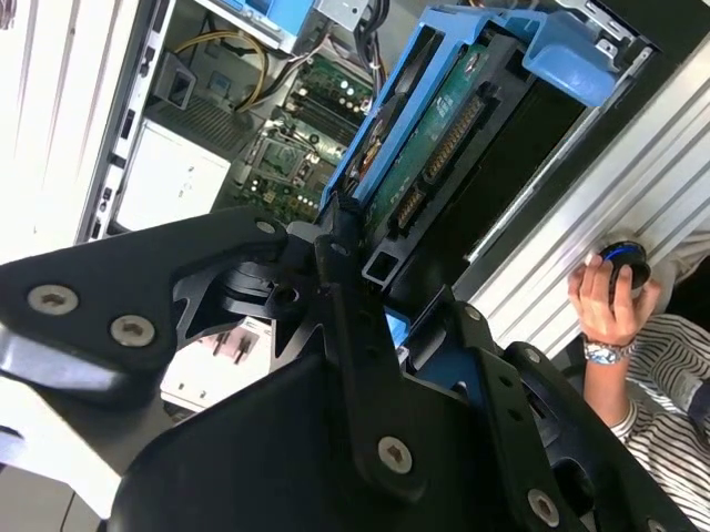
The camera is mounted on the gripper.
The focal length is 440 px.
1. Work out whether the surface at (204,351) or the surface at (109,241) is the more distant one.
The surface at (204,351).
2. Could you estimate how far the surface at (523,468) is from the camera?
73 millimeters.
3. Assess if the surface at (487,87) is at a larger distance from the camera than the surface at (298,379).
Yes.
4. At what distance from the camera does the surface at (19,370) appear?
61 millimeters.
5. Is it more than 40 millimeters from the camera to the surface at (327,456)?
Yes.
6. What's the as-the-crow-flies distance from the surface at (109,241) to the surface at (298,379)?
43 millimeters.
